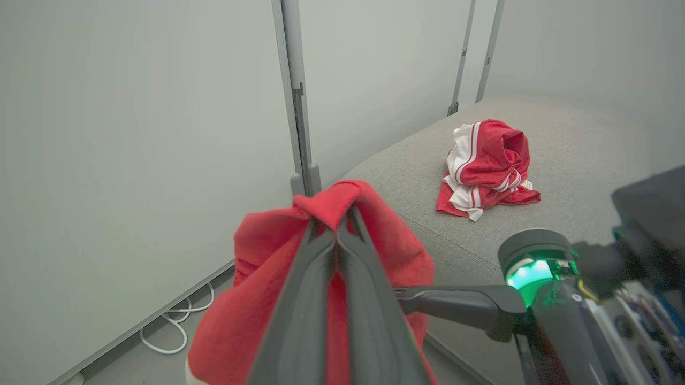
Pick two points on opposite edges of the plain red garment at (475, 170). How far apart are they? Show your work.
Real size ≈ 16.9 cm
Opposite edges: (443, 178), (530, 158)
Size in the image = √((530 − 443)² + (178 − 158)²) = 89 px
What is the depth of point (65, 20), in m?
0.356
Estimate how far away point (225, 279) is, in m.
0.786
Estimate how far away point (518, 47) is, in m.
1.162
